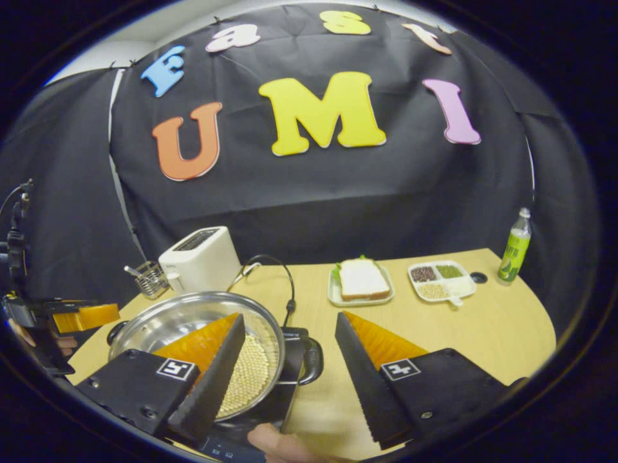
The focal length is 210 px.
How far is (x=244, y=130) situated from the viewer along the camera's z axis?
0.580 meters

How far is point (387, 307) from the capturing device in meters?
0.395

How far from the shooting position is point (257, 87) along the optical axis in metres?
0.524

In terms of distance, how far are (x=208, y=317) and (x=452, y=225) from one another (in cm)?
81.3

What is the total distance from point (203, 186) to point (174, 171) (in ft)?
0.475

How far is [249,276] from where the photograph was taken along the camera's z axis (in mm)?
588

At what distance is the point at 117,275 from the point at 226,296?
745mm

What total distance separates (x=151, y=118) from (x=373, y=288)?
0.999 metres

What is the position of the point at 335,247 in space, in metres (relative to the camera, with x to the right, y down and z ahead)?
(0.092, 0.061, 0.704)

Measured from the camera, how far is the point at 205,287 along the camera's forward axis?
431 millimetres

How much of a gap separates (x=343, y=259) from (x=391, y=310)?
351 millimetres

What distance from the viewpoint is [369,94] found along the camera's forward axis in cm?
51.1

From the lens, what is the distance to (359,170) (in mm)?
610

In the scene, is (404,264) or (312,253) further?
(312,253)

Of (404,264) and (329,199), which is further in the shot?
(329,199)

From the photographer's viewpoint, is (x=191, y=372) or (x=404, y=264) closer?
(x=191, y=372)

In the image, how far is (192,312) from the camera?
0.280 meters

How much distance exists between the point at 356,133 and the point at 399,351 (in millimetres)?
646

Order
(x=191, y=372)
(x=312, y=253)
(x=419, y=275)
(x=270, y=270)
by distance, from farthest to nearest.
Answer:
(x=312, y=253), (x=270, y=270), (x=419, y=275), (x=191, y=372)

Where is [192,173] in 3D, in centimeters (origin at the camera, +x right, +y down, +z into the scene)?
(-40.7, -24.0, 63.0)

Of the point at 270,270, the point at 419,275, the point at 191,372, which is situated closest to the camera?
the point at 191,372

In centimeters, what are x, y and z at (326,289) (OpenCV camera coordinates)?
(4.6, 16.2, 49.3)

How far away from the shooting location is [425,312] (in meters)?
0.353
